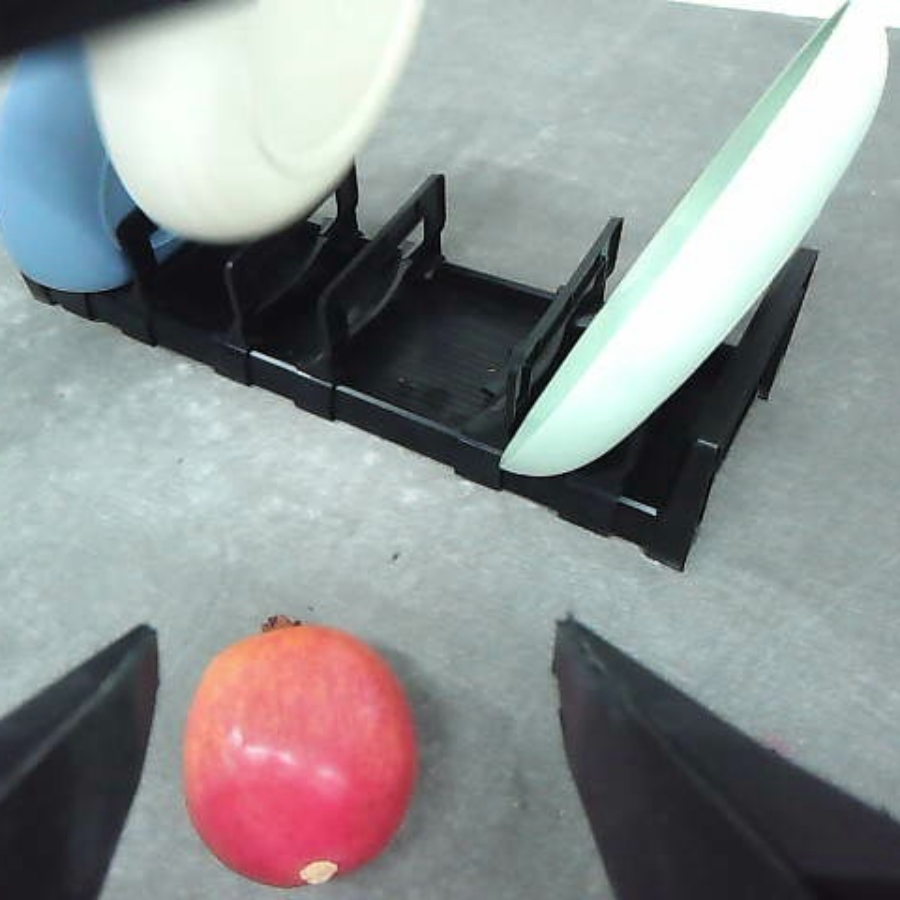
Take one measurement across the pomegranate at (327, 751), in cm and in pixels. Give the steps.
Physical size ≈ 7.4 cm
Endpoints: (184, 751), (417, 751)
Apparent size = 417 − 184 = 233 px
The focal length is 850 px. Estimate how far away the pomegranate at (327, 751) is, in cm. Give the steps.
Distance from the camera = focal length × physical size ÷ apparent size = 850 × 7.4 ÷ 233 = 27.0 cm
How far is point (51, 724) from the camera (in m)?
0.093
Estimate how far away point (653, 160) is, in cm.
52.7
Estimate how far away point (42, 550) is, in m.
0.396
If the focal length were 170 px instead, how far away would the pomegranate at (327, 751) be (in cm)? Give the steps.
Distance from the camera = focal length × physical size ÷ apparent size = 170 × 7.4 ÷ 233 = 5.4 cm
